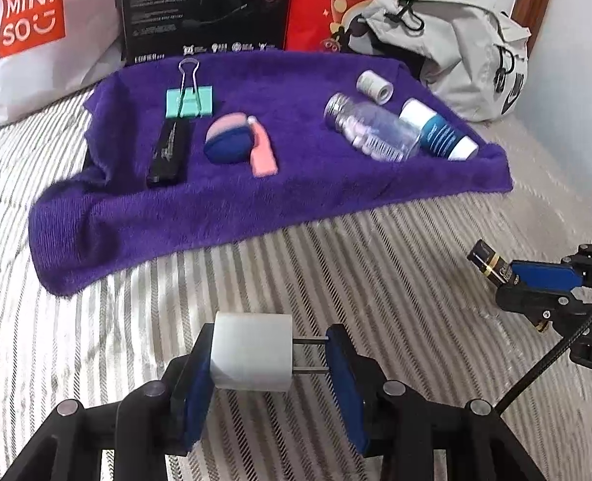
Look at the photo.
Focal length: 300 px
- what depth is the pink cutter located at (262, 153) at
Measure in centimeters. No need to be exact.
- 20 cm
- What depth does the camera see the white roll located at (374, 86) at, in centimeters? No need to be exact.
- 29 cm
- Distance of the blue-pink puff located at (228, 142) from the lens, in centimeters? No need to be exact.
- 19 cm
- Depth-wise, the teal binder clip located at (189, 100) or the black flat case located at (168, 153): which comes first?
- the black flat case
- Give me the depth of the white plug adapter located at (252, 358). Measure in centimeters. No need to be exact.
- 10 cm
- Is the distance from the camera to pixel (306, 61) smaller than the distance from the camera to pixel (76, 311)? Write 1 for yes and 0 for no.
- 0
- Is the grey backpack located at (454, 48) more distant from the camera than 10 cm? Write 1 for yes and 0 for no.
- 1
